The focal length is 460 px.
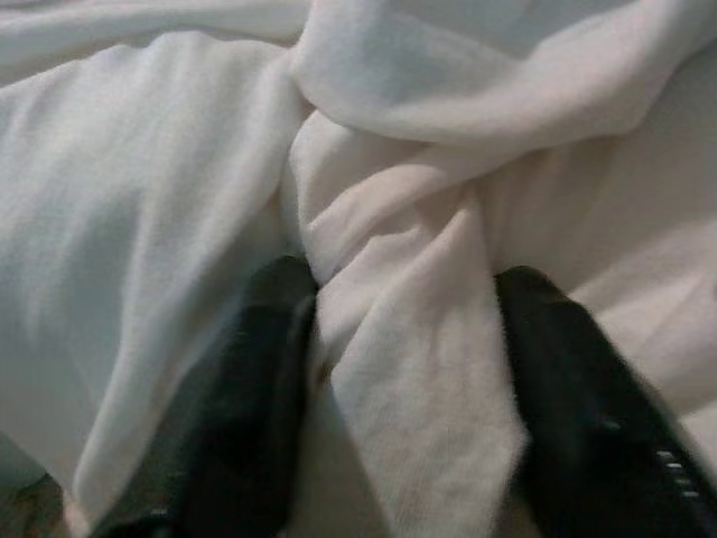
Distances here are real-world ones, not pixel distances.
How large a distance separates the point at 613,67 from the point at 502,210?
29 millimetres

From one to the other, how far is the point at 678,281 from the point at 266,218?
78 mm

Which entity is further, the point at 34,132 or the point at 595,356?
the point at 34,132

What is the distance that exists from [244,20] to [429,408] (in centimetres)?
8.9

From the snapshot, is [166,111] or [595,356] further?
[166,111]

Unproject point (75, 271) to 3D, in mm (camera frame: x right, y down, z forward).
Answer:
(-54, 2, 86)

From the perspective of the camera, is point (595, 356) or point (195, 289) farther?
point (195, 289)

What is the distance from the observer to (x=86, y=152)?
0.088 metres

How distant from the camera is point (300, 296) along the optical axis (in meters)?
0.078

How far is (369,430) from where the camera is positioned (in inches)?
2.55

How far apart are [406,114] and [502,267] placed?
0.036 m

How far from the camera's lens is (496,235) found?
0.296ft

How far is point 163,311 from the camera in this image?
8.1 centimetres

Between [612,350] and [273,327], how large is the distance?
50 millimetres

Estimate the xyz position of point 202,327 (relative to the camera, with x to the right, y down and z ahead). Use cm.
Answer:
(-2.9, 1.2, 8.5)

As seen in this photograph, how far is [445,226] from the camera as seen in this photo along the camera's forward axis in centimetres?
8.4

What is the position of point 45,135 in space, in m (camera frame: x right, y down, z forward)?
(-0.063, -0.026, 0.092)

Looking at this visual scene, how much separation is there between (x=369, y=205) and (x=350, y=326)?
0.85 inches

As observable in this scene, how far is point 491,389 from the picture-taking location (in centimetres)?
6.8

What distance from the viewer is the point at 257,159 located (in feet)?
0.283

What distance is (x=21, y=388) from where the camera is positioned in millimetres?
96
